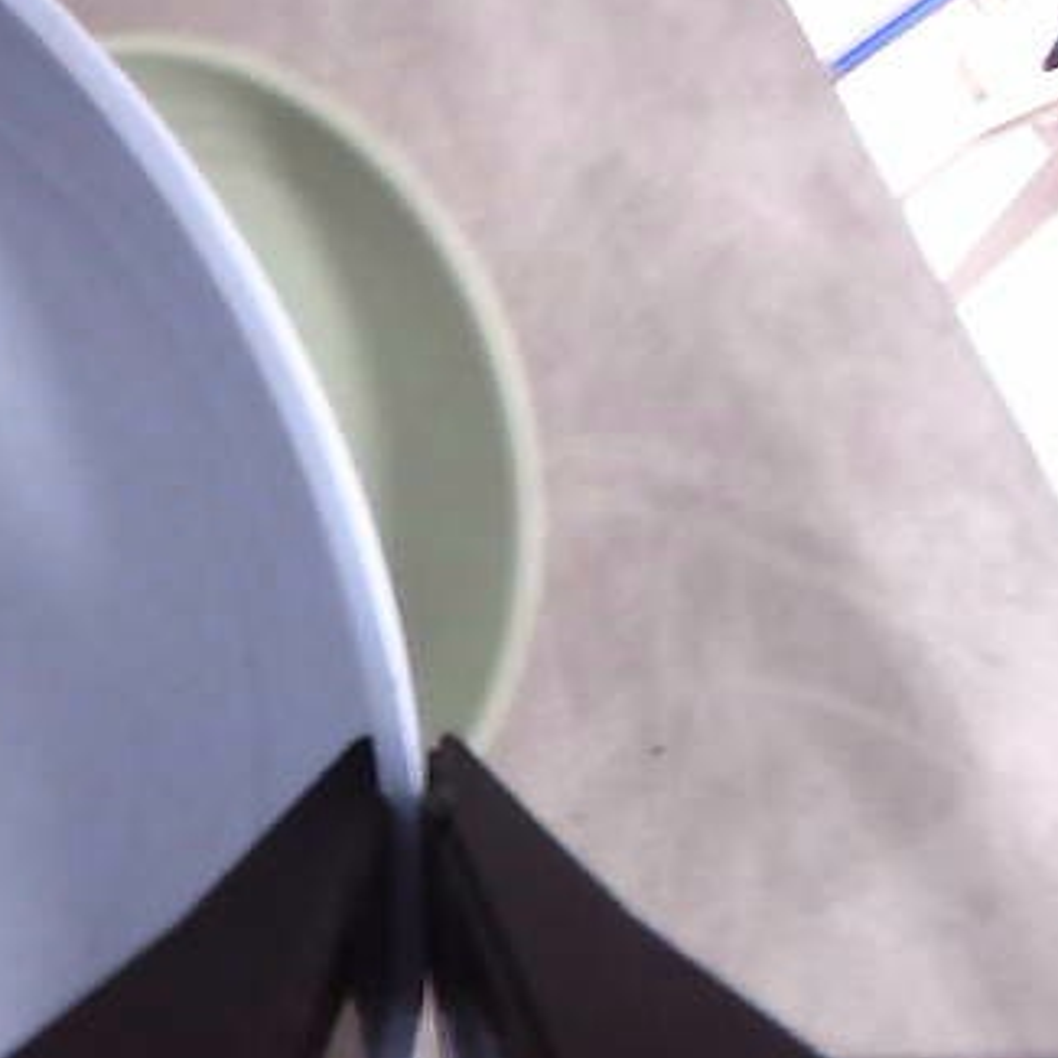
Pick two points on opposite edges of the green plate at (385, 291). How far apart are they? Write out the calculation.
Actual size: about 13.1 cm
Opposite edges: (248, 58), (523, 652)
Size in pixels = sqrt((523 - 248)^2 + (652 - 58)^2) = 655 px
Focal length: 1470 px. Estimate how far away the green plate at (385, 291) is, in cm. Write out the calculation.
Depth = focal length * actual size / size in pixels = 1470 * 13.1 / 655 = 29.4 cm
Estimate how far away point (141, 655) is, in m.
0.154
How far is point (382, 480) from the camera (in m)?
0.329
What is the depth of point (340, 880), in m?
0.101
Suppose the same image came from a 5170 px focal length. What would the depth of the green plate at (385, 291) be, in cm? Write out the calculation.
Depth = focal length * actual size / size in pixels = 5170 * 13.1 / 655 = 103.4 cm
